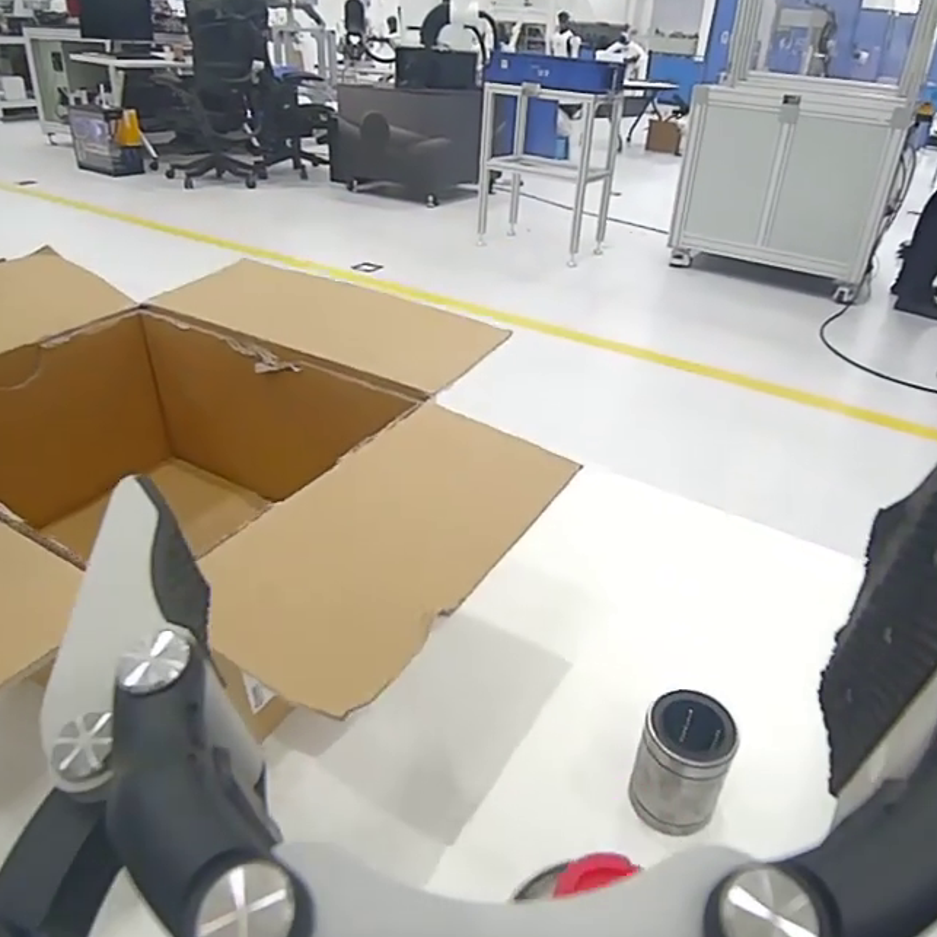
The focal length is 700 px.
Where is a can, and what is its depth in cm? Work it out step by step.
Location: (688, 742)
Edges: (663, 831), (702, 694)
Span in the image = √((702 - 663)² + (831 - 694)²) = 142 px
Real span ≈ 8.1 cm
Distance from the camera = focal length × real span / span in the image = 700 × 8.1 / 142 = 39.9 cm
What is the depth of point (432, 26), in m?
4.003
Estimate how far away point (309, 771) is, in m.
0.422
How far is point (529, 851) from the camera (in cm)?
38.8
